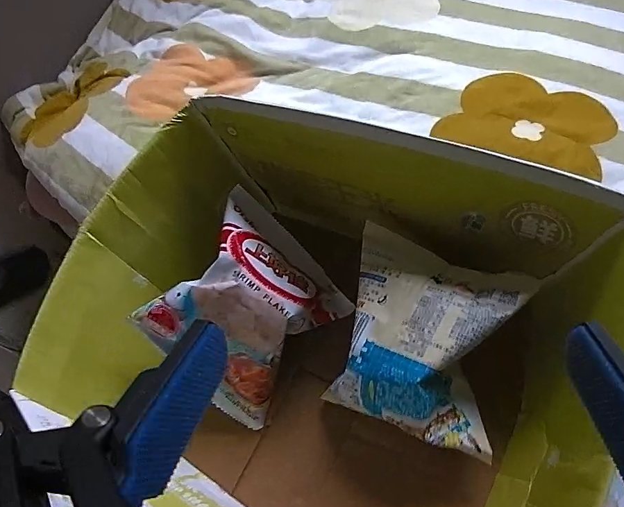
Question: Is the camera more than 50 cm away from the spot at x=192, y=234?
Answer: no

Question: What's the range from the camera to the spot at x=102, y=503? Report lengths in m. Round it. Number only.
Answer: 0.06

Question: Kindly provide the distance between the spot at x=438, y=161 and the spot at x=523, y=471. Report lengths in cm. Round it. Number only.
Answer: 18

